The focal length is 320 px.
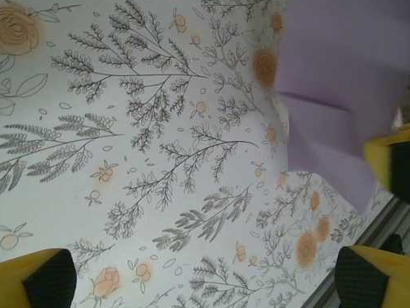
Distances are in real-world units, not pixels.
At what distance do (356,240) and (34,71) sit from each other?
43.5 cm

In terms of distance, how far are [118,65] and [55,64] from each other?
0.04 m

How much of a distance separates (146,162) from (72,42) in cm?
9.2

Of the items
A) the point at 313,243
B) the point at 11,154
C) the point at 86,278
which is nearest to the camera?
the point at 11,154

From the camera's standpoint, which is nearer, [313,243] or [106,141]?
[106,141]

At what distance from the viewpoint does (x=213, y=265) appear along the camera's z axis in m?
0.27

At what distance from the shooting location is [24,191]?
0.17m

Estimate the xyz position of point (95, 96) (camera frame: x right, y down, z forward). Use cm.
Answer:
(-7.1, -3.7, 20.0)

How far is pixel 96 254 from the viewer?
0.20 meters

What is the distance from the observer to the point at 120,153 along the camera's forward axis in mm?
211

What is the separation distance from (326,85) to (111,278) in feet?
0.69

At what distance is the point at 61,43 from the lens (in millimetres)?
187

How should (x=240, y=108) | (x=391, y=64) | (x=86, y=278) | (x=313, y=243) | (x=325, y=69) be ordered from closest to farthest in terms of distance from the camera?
(x=86, y=278), (x=391, y=64), (x=325, y=69), (x=240, y=108), (x=313, y=243)

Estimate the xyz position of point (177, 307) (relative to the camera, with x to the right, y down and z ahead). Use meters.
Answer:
(-0.021, 0.116, 0.241)

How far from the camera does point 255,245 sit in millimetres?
299

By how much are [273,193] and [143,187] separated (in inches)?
5.80

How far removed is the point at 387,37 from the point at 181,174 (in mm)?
173

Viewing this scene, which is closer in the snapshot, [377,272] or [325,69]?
[377,272]

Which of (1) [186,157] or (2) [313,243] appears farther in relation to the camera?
(2) [313,243]

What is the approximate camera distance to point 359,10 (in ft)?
0.70

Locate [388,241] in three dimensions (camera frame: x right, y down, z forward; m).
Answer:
(0.287, 0.136, 0.498)

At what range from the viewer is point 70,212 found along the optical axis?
0.19m

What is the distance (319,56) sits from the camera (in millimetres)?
243
